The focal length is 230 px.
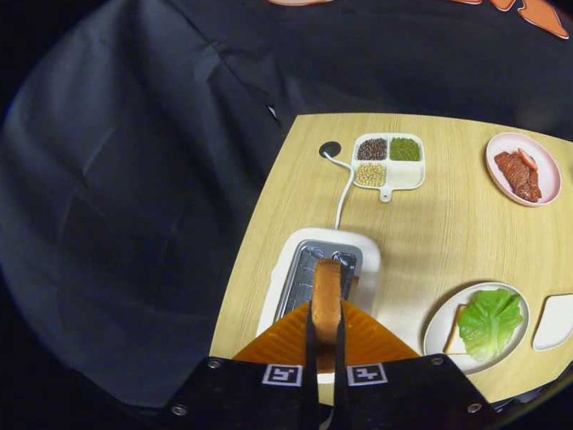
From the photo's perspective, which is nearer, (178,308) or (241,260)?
(241,260)

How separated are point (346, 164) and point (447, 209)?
0.838 feet

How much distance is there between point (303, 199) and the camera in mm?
532

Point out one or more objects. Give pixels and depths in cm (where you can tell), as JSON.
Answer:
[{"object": "white toaster", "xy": [365, 249], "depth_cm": 24.8}, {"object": "pink plate", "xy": [551, 171]}, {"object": "wooden table", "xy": [469, 243], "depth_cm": 32.7}, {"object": "round white plate", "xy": [442, 328], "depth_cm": 27.6}, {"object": "divided white dish", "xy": [405, 176], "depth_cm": 42.9}, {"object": "small white tray", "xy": [557, 321]}]

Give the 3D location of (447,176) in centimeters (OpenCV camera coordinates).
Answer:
(33.8, -9.5, 40.4)

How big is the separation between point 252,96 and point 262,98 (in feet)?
0.152

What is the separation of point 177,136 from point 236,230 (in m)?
0.534

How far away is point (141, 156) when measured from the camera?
24.91 inches

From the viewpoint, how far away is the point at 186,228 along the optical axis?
0.829 meters

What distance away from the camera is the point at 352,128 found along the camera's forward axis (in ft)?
1.915

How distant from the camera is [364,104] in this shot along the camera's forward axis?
2.325 feet

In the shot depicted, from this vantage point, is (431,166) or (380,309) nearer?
(380,309)

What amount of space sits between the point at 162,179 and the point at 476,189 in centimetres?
90.3

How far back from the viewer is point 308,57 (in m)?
0.614

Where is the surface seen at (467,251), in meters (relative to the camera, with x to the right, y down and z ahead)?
(0.322, 0.080, 0.323)

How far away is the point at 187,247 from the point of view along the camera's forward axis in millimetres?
835

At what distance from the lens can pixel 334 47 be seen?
1.691 ft

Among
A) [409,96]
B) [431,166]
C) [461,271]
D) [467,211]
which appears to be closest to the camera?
[461,271]
